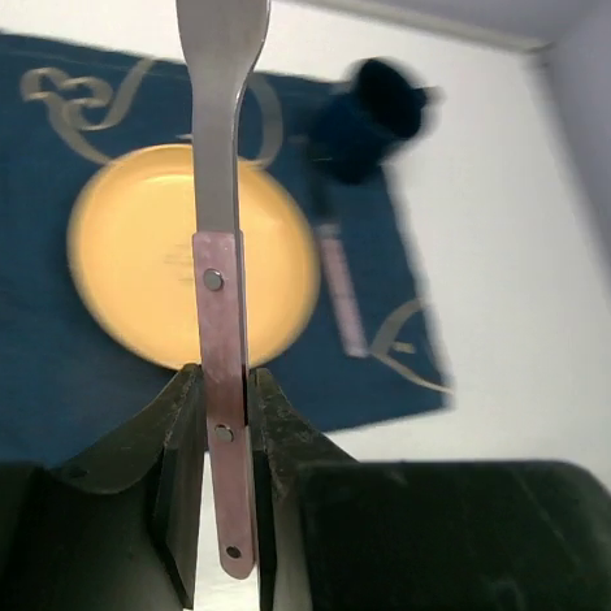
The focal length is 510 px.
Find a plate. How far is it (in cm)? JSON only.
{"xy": [134, 217], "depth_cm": 41.6}
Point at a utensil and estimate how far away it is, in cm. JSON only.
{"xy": [221, 33], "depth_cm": 11.5}
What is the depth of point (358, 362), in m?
0.462
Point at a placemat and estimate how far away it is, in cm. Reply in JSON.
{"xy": [4, 122], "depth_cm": 40.3}
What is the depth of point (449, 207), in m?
0.575
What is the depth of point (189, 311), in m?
0.411
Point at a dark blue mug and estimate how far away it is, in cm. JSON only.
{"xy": [365, 122], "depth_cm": 45.0}
